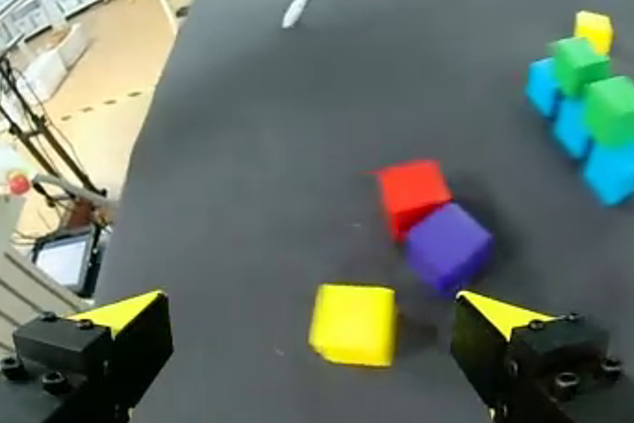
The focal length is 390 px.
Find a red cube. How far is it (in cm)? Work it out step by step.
Pixel: (414, 188)
Edges: (385, 206), (447, 188)
Span in the image = √((447 − 385)² + (206 − 188)²) = 65 px
True span ≈ 3.4 cm
Distance = focal length × true span ÷ span in the image = 390 × 3.4 ÷ 65 = 20.4 cm
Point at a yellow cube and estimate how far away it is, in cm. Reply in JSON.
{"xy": [353, 331], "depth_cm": 15.3}
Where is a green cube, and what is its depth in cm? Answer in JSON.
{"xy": [620, 110], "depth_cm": 16.6}
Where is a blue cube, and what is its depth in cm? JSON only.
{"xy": [616, 173], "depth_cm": 18.1}
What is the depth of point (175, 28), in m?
2.397
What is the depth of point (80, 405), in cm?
5.1
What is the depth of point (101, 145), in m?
1.740
